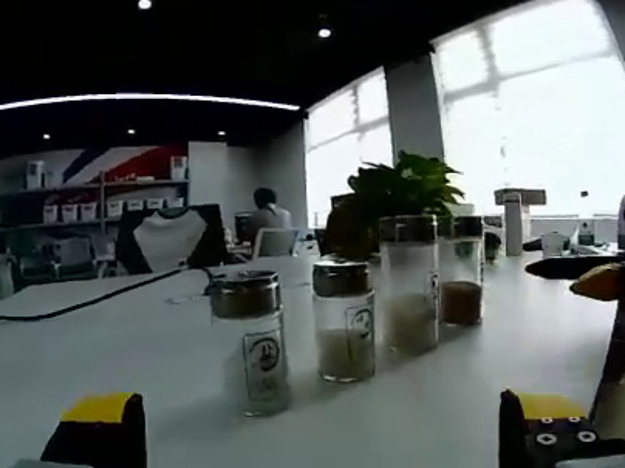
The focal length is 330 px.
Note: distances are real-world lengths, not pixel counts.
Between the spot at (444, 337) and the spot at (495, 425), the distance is 163 millimetres.
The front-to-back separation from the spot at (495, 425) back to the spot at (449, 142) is 2444 millimetres.
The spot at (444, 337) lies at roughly 297 millimetres from the camera.
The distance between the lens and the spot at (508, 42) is 1939 millimetres.
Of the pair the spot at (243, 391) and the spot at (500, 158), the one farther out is the spot at (500, 158).
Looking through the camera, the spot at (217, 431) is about 158 millimetres away.
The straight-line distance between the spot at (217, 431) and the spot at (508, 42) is 2938 millimetres.
